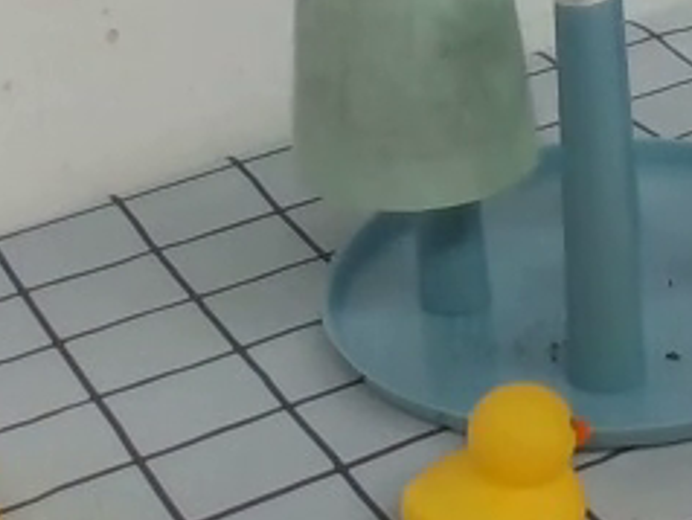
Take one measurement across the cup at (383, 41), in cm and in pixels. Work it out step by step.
Physical span ≈ 7.1 cm
Edge pixels: (294, 49), (520, 29)
Span in pixels = √((520 − 294)² + (49 − 29)²) = 227 px
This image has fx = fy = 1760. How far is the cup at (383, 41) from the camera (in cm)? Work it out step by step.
Depth = focal length × physical span / span in pixels = 1760 × 7.1 / 227 = 55.0 cm
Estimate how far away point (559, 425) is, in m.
0.479
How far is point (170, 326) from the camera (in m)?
0.619
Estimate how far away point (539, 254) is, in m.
0.642
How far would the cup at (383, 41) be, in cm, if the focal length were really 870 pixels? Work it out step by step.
Depth = focal length × physical span / span in pixels = 870 × 7.1 / 227 = 27.2 cm
